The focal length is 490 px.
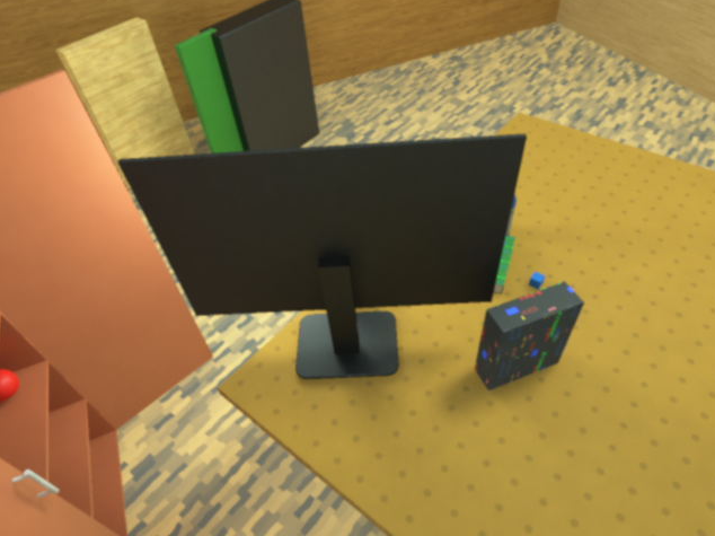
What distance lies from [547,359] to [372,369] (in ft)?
1.158

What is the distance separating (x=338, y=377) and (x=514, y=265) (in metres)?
0.522

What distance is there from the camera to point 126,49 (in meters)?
2.254

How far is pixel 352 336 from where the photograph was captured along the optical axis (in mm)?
1001

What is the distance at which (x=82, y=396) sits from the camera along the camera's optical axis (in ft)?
4.785

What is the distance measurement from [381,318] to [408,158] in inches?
18.50

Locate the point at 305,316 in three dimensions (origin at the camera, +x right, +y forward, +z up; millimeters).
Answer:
(-121, 1125, -112)

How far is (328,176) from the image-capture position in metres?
0.747

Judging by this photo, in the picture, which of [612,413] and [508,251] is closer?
[612,413]

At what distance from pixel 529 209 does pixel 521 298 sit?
1.779 feet

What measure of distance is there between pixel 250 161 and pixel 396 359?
51.9cm

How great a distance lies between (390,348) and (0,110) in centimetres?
92.3

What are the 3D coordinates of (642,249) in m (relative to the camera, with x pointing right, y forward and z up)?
(0.706, 1.209, 0.044)

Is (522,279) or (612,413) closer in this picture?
(612,413)

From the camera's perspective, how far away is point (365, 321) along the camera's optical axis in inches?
43.45

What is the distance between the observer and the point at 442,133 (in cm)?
274.9

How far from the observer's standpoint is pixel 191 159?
2.379ft

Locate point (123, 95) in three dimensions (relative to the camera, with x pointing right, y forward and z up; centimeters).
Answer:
(-109.5, 232.7, 80.6)

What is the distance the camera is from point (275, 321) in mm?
1910

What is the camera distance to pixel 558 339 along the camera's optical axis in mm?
925
